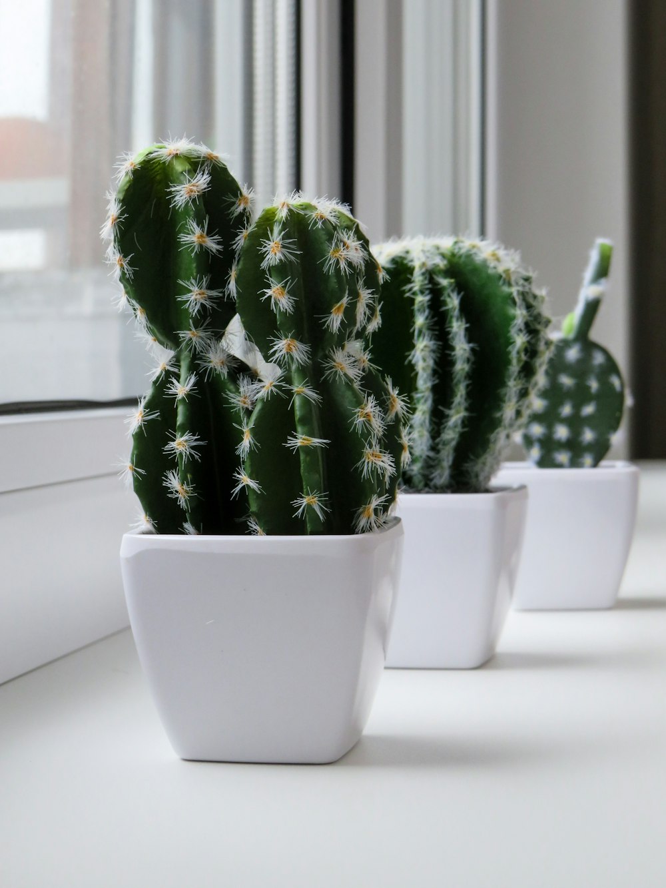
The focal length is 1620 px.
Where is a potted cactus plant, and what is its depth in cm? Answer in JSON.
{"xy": [256, 465], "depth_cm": 45.9}
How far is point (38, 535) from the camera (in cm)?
60.0
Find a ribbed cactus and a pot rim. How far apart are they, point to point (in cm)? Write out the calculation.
Ribbed cactus: at (182, 328), depth ≈ 47.7 cm
Pot rim: at (254, 541), depth ≈ 45.1 cm
Difference across the image ≈ 6.5 cm
Depth difference = 47.7 - 45.1 = 2.6 cm
Total distance = sqrt(difference across the image^2 + depth difference^2) = sqrt(6.5^2 + 2.6^2) = 7.0 cm
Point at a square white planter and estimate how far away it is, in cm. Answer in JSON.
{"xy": [262, 637], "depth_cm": 45.3}
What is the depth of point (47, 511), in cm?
61.0
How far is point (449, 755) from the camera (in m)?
0.479
